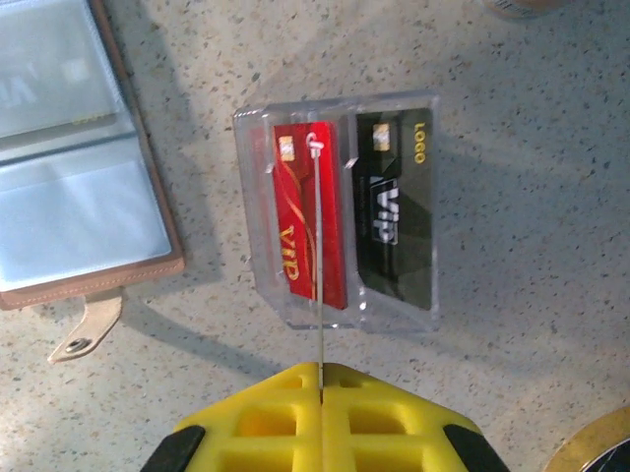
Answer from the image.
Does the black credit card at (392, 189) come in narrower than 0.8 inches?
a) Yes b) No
b
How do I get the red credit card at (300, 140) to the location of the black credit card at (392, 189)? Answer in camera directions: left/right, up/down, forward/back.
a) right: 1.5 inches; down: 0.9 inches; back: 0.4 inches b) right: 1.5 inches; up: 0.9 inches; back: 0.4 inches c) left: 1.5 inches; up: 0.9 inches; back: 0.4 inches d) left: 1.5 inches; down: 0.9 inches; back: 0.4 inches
a
